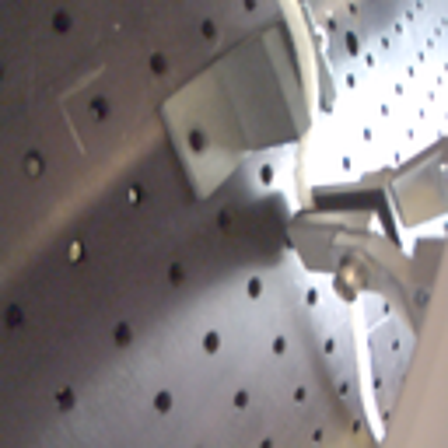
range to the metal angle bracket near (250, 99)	12.7 cm
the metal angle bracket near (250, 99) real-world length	4.5 cm
